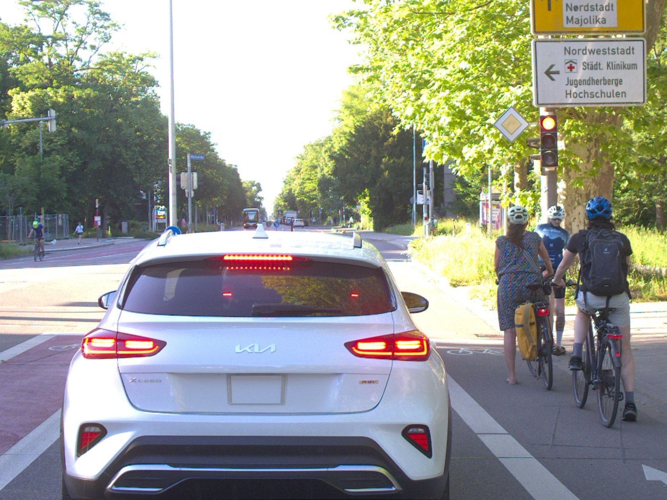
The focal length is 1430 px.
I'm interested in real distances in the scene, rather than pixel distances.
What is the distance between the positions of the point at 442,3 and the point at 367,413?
22.0 metres

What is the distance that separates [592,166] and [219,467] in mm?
19737

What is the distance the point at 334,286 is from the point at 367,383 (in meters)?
0.53

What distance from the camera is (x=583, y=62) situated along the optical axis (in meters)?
22.2

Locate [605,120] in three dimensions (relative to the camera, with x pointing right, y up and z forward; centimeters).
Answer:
(488, 230, 2566)

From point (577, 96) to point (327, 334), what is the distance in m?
16.7

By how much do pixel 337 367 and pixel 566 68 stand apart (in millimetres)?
16733

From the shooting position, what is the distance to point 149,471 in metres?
6.07

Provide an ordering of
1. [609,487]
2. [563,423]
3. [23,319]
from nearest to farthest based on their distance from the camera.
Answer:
[609,487] → [563,423] → [23,319]

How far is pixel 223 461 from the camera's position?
6019mm

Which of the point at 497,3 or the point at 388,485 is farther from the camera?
the point at 497,3

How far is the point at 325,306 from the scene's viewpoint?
20.6 feet

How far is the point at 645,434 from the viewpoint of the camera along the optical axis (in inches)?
419

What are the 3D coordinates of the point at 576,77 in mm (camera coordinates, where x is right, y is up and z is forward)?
(3774, 2656, 22165)

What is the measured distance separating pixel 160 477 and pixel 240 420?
411 mm

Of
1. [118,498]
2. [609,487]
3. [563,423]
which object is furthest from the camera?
[563,423]

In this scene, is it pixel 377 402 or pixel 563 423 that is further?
pixel 563 423

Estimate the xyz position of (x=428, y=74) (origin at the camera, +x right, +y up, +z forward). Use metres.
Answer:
(1.65, 3.03, 24.84)

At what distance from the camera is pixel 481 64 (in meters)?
23.8

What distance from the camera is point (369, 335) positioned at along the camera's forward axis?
20.4 feet

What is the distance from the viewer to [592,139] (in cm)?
2574

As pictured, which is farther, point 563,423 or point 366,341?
point 563,423

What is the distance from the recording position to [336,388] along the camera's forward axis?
6136 mm
